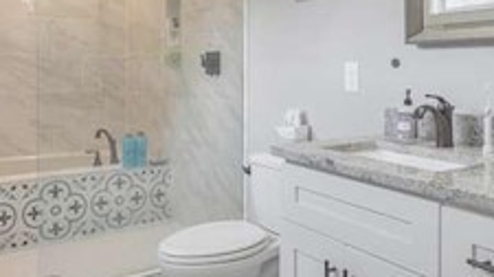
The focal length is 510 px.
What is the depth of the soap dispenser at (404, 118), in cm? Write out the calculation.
Endpoints: (405, 89), (404, 142)
True size ≈ 18.9 cm
Size in pixels = √((405 - 404)² + (142 - 89)²) = 53 px
Depth = focal length × true size / size in pixels = 510 × 18.9 / 53 = 181.9 cm
